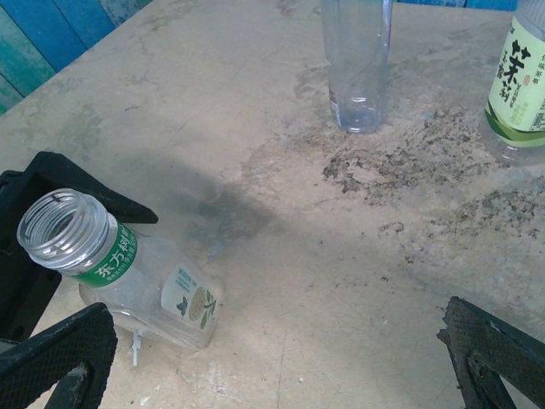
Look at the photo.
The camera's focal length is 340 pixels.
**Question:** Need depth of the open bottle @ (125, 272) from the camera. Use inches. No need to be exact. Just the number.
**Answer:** 8

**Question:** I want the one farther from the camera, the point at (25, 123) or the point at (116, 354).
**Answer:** point at (25, 123)

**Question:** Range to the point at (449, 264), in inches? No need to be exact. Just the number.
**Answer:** 10

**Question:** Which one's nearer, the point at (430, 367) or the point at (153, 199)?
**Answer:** point at (430, 367)

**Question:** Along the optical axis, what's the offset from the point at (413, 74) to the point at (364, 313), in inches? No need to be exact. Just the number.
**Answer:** -5

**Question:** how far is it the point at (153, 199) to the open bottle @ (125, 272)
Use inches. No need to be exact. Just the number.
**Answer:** 8

